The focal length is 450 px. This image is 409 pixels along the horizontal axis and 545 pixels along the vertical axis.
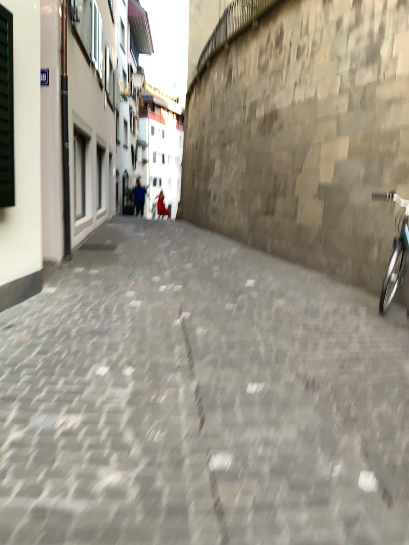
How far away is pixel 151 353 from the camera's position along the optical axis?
3.34m

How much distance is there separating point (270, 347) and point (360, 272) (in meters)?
1.97

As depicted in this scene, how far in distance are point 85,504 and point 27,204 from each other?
122 inches

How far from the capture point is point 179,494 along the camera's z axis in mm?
1843

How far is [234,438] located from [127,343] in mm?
1465

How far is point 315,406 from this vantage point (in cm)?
260

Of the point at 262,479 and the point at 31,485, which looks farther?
the point at 262,479

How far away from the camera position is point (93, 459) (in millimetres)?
2008

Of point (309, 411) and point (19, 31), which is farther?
point (19, 31)

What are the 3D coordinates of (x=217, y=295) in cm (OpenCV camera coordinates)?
(15, 32, 489)

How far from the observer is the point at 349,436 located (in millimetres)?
2295

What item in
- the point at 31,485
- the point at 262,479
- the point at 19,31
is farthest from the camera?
the point at 19,31

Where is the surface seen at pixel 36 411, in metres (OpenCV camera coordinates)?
(-0.87, 0.75, 2.36)

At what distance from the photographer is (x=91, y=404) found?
8.16 feet

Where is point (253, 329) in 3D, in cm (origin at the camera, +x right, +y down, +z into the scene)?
(43, 55, 390)

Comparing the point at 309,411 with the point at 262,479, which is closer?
the point at 262,479

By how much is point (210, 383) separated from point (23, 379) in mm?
1137

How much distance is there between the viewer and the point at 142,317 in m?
4.16

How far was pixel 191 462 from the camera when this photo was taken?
206cm

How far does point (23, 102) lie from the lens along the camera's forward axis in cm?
397

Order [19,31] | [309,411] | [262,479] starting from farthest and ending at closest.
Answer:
1. [19,31]
2. [309,411]
3. [262,479]

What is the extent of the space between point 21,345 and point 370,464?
2400 millimetres

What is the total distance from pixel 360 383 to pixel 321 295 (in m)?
1.97
